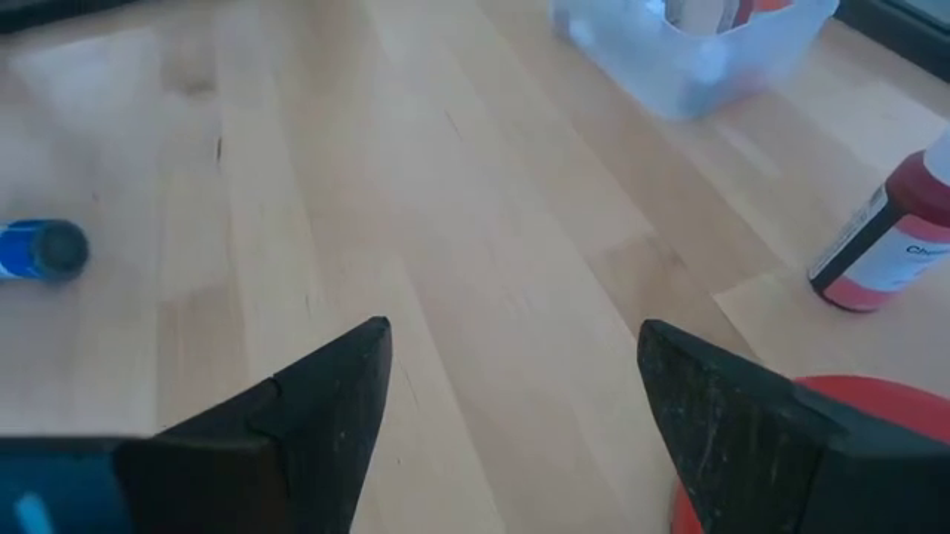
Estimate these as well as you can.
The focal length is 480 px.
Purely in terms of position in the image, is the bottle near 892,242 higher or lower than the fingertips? In the image, the bottle near 892,242 appears higher than the fingertips.
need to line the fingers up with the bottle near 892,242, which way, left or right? I'm going with right.
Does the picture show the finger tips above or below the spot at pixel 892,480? The finger tips appear above the spot at pixel 892,480 in the picture.
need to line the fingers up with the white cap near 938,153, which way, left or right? I'm going with right.
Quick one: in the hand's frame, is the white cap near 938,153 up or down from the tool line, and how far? It's 3.3 centimeters up.
